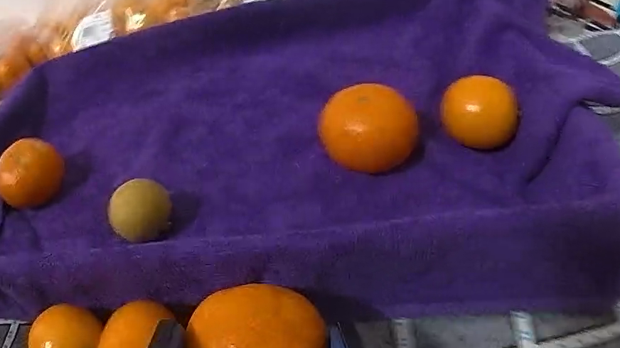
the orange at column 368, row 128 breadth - 4.2 cm
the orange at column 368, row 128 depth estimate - 16.6 cm
